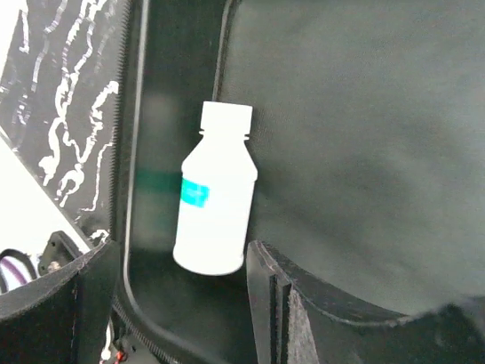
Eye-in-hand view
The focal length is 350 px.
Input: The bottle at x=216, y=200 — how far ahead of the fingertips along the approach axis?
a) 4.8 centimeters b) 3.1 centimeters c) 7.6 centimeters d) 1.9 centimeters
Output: a
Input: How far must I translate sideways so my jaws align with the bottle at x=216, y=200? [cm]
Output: 1.7 centimeters right
